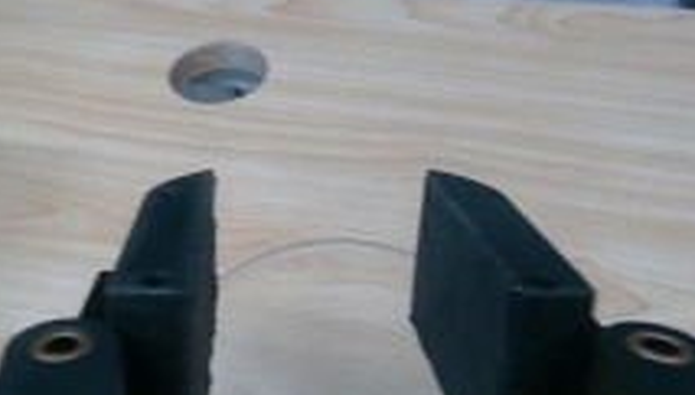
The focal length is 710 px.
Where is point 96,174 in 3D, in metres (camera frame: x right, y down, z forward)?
(-0.111, -0.010, 0.302)

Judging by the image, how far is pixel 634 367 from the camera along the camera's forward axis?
70 millimetres

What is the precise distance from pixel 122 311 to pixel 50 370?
0.033ft

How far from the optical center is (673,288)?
0.871 ft

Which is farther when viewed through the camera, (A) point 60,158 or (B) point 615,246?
(A) point 60,158

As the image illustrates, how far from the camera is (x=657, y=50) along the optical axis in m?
0.358

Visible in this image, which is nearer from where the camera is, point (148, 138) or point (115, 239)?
point (115, 239)

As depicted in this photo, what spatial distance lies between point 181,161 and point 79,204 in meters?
0.048

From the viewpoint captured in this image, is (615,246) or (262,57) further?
(262,57)

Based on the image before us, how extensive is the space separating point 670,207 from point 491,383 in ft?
0.774

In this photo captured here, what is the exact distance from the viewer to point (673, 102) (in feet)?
1.093

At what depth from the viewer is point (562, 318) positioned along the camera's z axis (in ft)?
0.254

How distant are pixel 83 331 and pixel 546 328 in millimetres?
48

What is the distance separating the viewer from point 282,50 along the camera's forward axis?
0.361 meters

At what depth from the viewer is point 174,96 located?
1.112 ft

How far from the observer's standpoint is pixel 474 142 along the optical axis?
31.7 centimetres

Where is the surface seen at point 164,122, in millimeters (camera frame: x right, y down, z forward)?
(-86, -35, 325)

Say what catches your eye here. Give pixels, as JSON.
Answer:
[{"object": "clear plastic cup", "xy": [308, 377]}]
